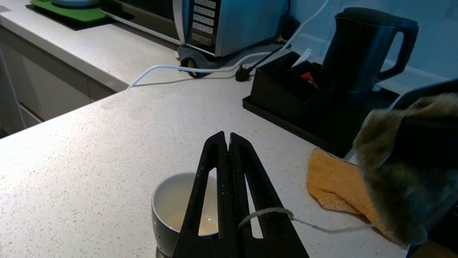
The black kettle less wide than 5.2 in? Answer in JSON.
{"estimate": false}

